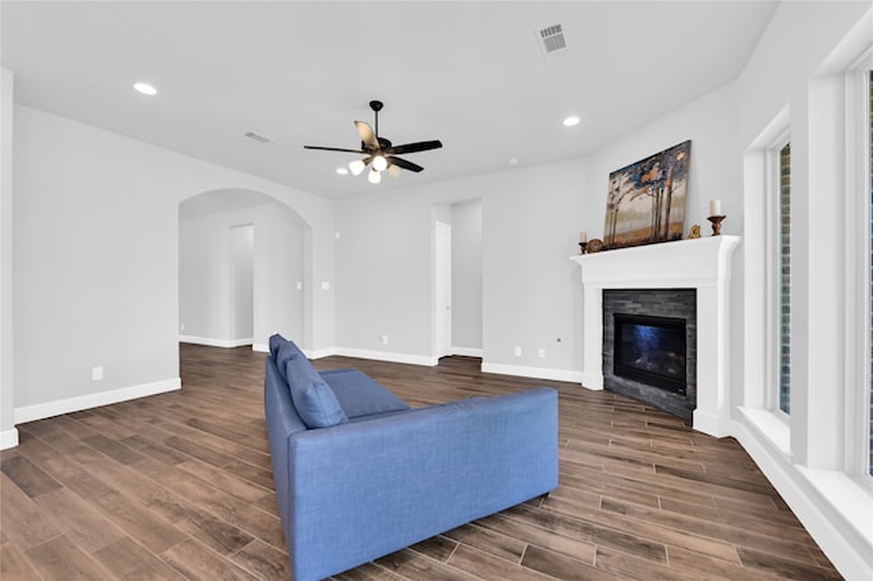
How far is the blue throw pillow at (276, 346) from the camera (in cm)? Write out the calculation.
Endpoints: (282, 336), (271, 357)
True size ~ 19.6 cm
Apparent size = sqrt((282 - 271)**2 + (357 - 336)**2) = 24 px
Focal length ~ 360 px
Distance = focal length * true size / apparent size = 360 * 19.6 / 24 = 294.0 cm
